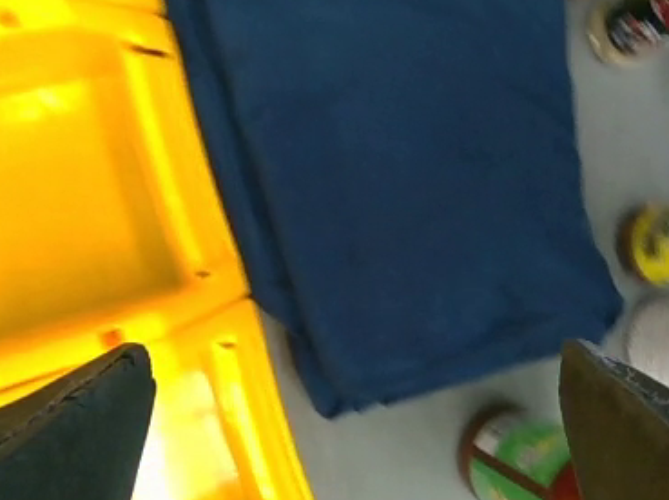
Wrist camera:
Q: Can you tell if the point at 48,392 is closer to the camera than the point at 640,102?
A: yes
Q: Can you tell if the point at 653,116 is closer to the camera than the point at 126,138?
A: no
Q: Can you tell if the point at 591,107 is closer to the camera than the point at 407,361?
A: no
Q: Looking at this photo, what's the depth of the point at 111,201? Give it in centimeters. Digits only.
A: 31.3
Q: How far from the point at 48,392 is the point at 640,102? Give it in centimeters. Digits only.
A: 37.0
